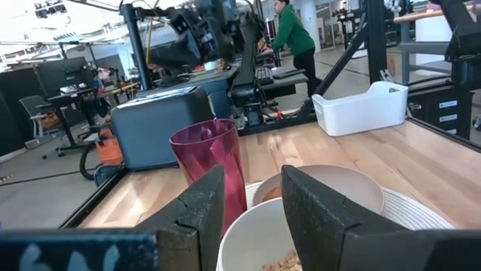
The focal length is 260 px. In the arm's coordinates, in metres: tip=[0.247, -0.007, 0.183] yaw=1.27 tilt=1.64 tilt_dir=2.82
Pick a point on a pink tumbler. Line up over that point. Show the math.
Pink tumbler: at (206, 147)
Spot straight below the gripper: below the image
Error right in the image ≈ -0.048 m
Error up in the image ≈ 0.185 m
Image right, in the arm's axes = (cos(yaw), sin(yaw)) = (cos(1.27), sin(1.27)) = (0.296, 0.955)
Image up, in the arm's axes = (-sin(yaw), cos(yaw)) = (-0.955, 0.296)
Move = error right × image right + error up × image up = -0.048 × (0.296, 0.955) + 0.185 × (-0.955, 0.296) = (-0.191, 0.009) m
New position = tip + move = (0.247, -0.007) + (-0.191, 0.009) = (0.056, 0.002) m
Length of the move = √((-0.191)² + 0.009²) = 0.191 m
Lined up already (within 0.02 m)? 0.191 ≥ 0.02, so no
